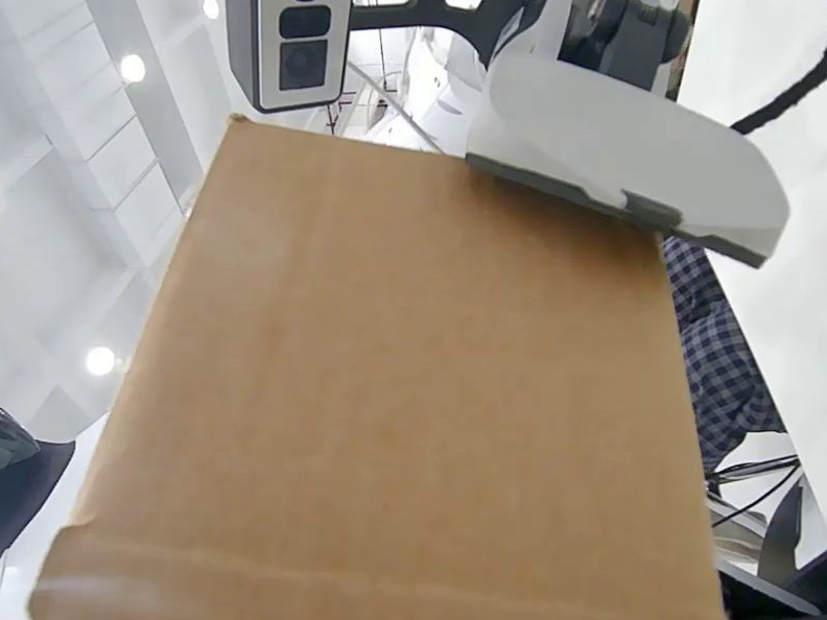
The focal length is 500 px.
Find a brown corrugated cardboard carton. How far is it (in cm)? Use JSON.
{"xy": [376, 606], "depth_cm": 5.4}
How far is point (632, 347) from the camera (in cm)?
7.3
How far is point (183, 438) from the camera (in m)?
0.062
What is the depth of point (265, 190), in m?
0.086
